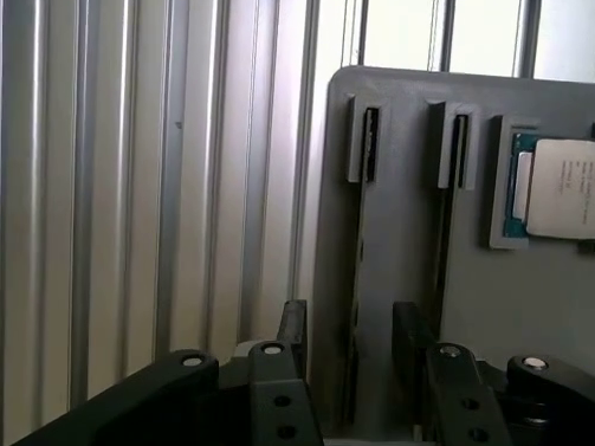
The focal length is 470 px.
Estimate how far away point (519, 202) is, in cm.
19.8
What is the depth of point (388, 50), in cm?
21.0
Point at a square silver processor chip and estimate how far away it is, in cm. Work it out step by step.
Pixel: (575, 173)
Edges: (568, 238), (578, 141)
Size in pixels = √((578 - 568)² + (238 - 141)²) = 98 px
Physical size ≈ 4.2 cm
Distance from the camera = focal length · physical size / size in pixels = 470 · 4.2 / 98 = 20.1 cm
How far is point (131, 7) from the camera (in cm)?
20.8
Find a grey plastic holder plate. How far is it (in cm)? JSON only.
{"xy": [586, 306], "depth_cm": 21.5}
